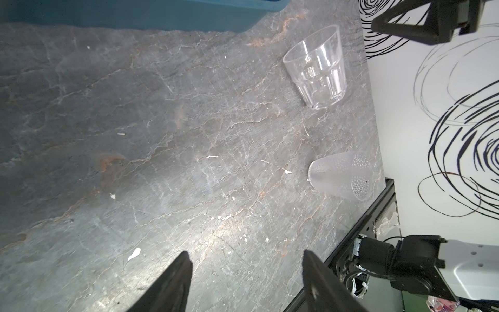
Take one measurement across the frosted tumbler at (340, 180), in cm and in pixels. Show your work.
Actual size ≈ 6.5 cm
Opposite edges: (340, 153), (340, 197)
Apparent size = 197 − 153 = 44 px
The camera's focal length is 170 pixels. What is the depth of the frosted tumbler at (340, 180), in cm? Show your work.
Depth = focal length × actual size / apparent size = 170 × 6.5 / 44 = 25.1 cm
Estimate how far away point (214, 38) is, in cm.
21.9
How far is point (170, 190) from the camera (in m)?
0.18
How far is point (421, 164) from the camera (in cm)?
50.9
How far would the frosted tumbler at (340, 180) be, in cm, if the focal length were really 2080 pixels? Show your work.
Depth = focal length × actual size / apparent size = 2080 × 6.5 / 44 = 307.3 cm
